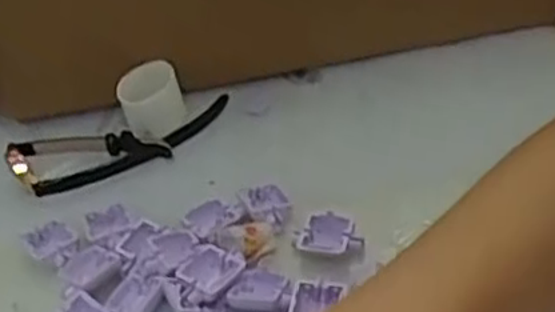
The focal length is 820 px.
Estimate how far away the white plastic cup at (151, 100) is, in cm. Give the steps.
Edge pixels: (139, 64), (162, 138)
Physical size ≈ 3.8 cm
Size in the image = sqrt((162 - 139)^2 + (138 - 64)^2) = 77 px
Depth = focal length * physical size / size in the image = 820 * 3.8 / 77 = 40.5 cm
